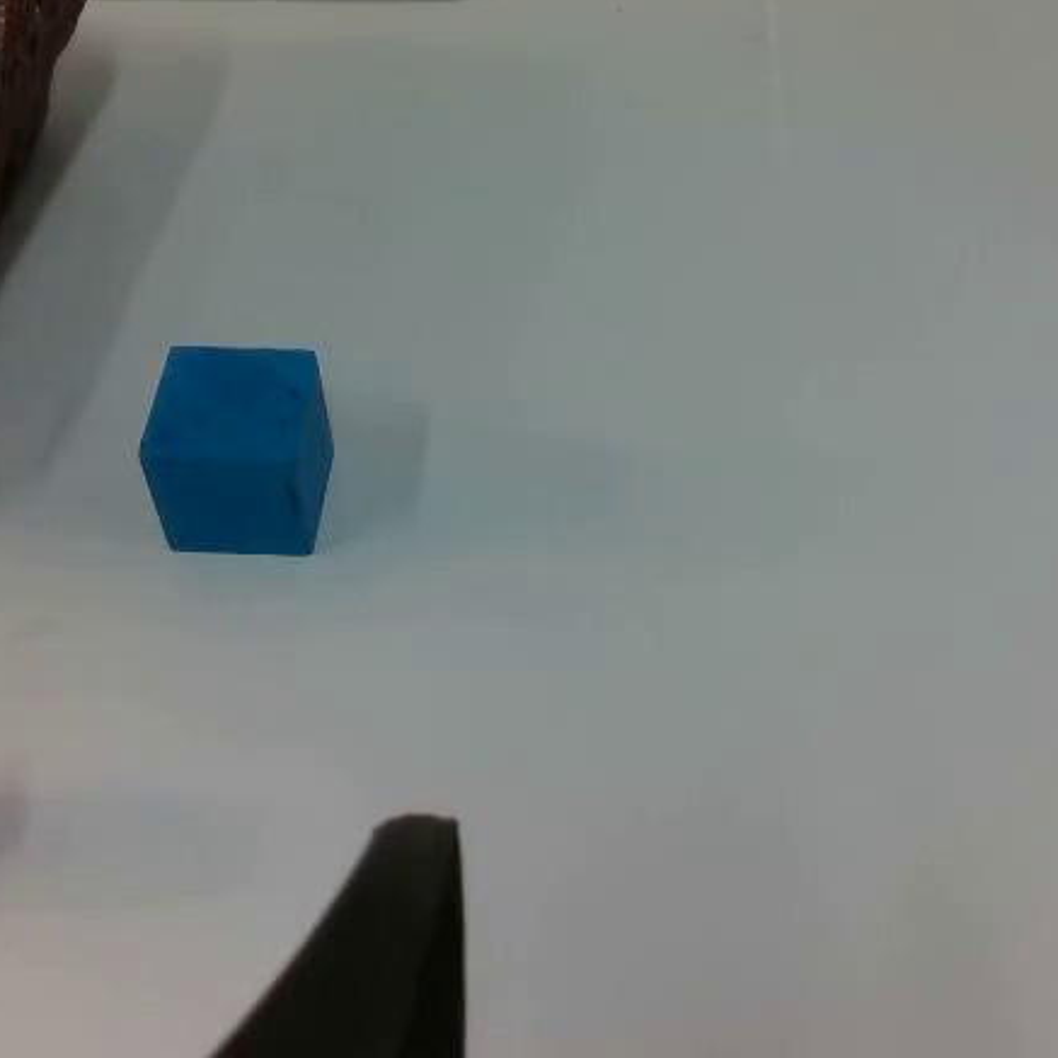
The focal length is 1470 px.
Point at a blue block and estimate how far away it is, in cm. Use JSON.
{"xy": [233, 446], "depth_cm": 46.5}
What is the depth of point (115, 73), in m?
0.684
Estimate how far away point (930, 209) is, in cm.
61.4
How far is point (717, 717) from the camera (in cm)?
45.6
